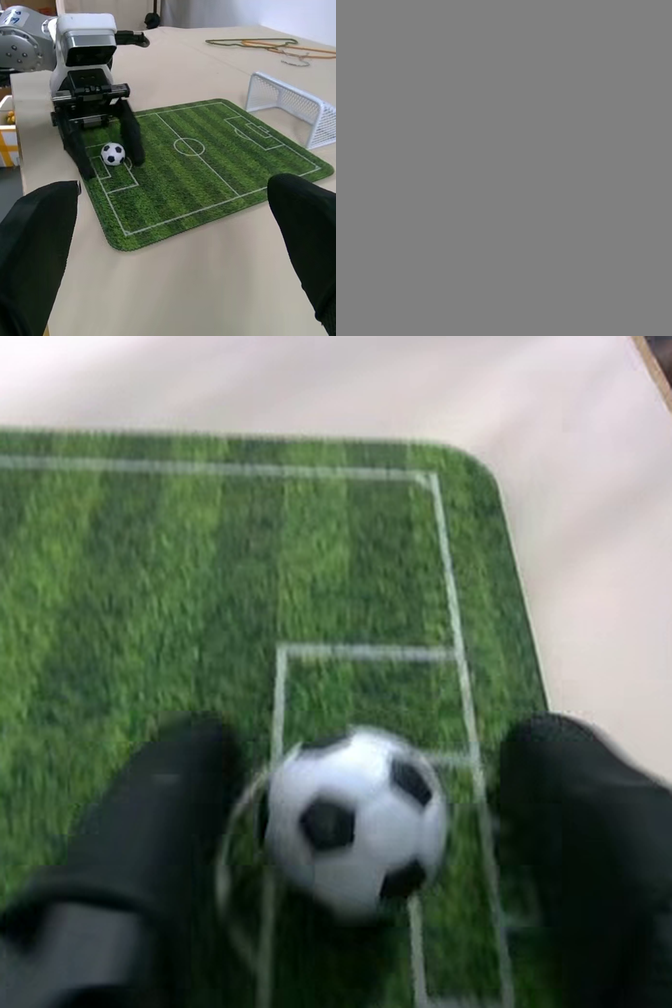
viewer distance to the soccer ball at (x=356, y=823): 87 millimeters
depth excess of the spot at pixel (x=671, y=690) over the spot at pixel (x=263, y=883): 27 millimeters
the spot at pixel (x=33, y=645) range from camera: 125 millimeters
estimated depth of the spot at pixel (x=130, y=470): 158 millimeters
